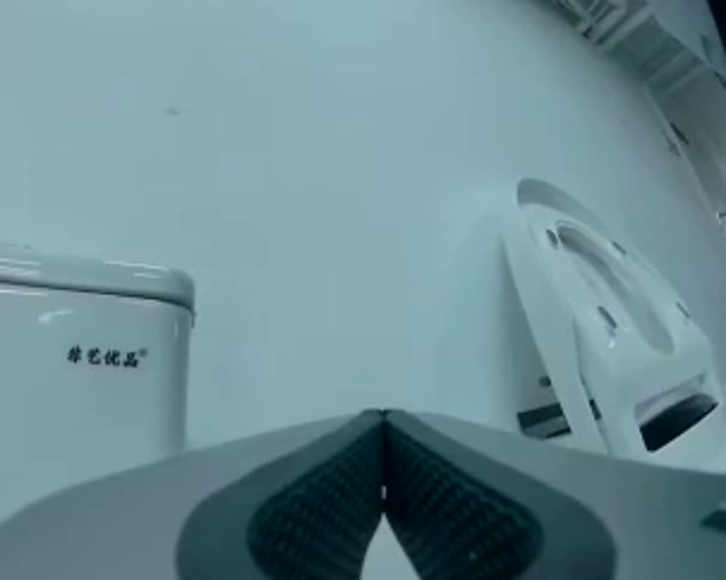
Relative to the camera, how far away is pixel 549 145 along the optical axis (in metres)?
0.920

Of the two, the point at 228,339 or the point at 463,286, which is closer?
the point at 228,339

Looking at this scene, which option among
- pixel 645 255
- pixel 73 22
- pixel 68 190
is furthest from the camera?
pixel 645 255

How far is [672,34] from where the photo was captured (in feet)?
5.642

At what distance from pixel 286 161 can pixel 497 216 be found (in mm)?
436

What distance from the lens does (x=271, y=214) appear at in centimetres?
49.3

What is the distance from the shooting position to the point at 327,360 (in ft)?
1.540

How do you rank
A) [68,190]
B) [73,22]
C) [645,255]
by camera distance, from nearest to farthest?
[68,190] < [73,22] < [645,255]

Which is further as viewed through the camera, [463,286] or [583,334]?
[463,286]

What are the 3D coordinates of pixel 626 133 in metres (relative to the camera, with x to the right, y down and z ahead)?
(1.234, -0.695, 1.342)

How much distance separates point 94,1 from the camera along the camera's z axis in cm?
44.5

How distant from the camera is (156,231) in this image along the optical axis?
16.43 inches

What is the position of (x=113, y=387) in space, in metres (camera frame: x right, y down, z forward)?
(-0.145, 0.061, 0.189)

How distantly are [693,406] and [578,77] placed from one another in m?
1.492

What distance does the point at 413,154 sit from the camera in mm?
653

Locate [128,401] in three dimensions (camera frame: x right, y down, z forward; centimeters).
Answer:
(-13.6, 6.9, 19.1)

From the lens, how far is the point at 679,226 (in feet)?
4.280

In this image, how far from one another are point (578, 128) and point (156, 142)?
1290 millimetres

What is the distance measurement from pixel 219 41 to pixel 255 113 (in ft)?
0.606

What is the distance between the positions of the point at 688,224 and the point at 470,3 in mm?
1487

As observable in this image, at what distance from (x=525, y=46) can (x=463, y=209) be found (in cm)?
102.7

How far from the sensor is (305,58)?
61.0 cm
